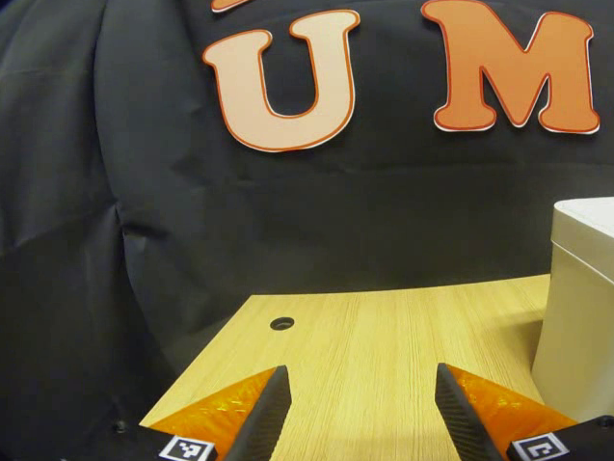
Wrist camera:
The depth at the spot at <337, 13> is 41.0 centimeters.
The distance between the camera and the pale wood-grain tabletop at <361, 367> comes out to 43.2 centimeters.
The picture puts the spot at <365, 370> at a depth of 42.4 centimeters.
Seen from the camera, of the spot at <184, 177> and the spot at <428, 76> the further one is the spot at <184, 177>.
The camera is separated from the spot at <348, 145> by 51.4 centimeters.
